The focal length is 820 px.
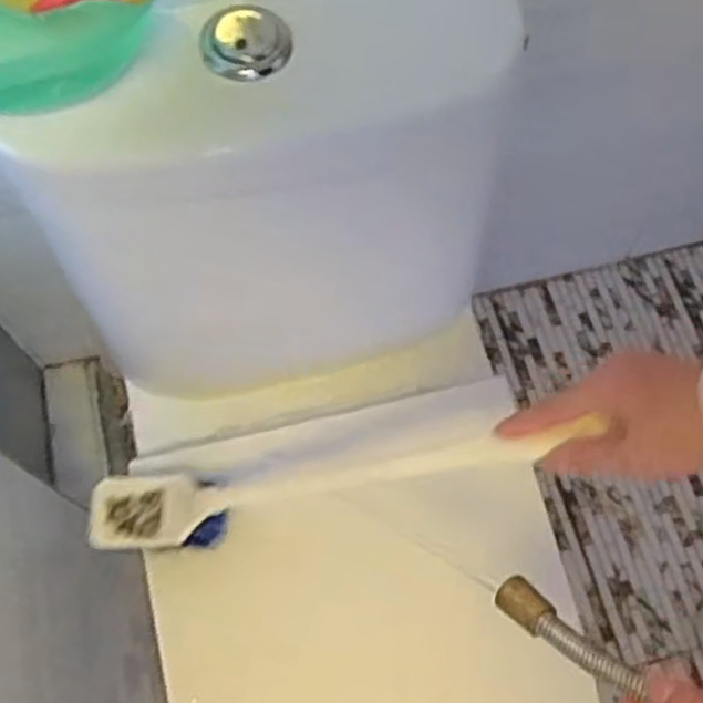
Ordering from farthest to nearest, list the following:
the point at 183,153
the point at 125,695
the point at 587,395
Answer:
the point at 125,695 > the point at 183,153 > the point at 587,395

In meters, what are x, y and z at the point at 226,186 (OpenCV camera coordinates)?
(-0.081, -0.107, 0.551)

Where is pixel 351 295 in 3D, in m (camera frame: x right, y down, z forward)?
(0.001, -0.049, 0.720)

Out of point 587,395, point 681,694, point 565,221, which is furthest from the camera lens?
point 565,221

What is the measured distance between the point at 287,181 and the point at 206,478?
0.280 m

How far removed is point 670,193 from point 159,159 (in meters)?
0.883

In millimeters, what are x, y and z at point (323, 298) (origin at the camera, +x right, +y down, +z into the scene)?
(-23, -46, 722)

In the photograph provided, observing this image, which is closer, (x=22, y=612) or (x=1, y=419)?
(x=22, y=612)

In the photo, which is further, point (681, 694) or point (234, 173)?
point (234, 173)

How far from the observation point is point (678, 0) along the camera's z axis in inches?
32.19

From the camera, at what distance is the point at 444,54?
1.799 ft

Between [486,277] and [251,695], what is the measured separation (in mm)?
745

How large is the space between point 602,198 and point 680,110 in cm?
16.1

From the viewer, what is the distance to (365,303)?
73.7 cm

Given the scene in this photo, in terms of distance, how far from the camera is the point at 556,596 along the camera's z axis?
70.1cm

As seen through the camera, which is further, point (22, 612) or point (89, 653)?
point (89, 653)

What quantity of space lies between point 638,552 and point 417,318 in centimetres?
56.8

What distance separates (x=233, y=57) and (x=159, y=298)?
0.238 metres

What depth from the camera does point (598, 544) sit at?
112.0cm

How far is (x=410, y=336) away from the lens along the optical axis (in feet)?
2.607

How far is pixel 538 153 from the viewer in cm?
96.2

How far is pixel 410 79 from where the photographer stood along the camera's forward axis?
0.543m

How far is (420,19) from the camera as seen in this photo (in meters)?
0.550
